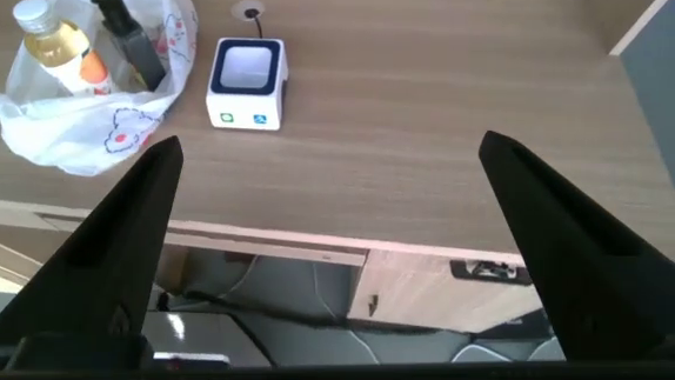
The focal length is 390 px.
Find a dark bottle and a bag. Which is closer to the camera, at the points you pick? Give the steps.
Dark bottle: at (129, 38), depth ~ 50.6 cm
Bag: at (78, 133), depth ~ 46.0 cm
Compare the depths: 46.0 < 50.6
Closer to the camera: bag
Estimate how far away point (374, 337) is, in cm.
103.8
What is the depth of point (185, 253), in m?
1.172
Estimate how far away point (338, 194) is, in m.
0.479
